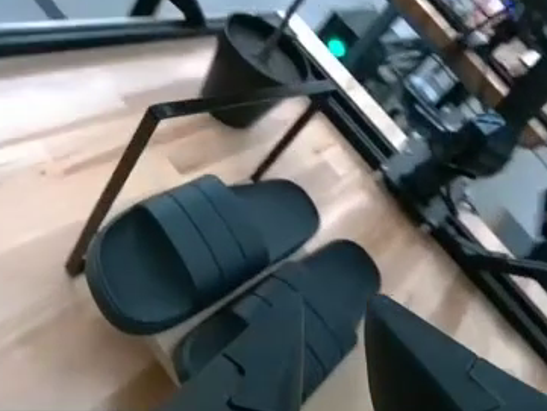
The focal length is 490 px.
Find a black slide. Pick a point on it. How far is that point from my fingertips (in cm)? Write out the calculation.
Where the fingertips would meet: pixel (343, 319), depth ≈ 11.0 cm
Black slide: pixel (184, 246), depth ≈ 35.3 cm
Ahead = object depth − fingertip depth = 35.3 − 11.0 = 24.3 cm
Right of the fingertips ≈ -9.2 cm
Down from the fingertips ≈ -1.0 cm
Distance = √(ahead² + right² + down²) = √(24.3² + (-9.2)² + (-1.0)²) = 26.0 cm
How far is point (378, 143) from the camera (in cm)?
83.0
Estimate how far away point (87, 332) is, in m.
0.377
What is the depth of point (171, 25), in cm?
65.6
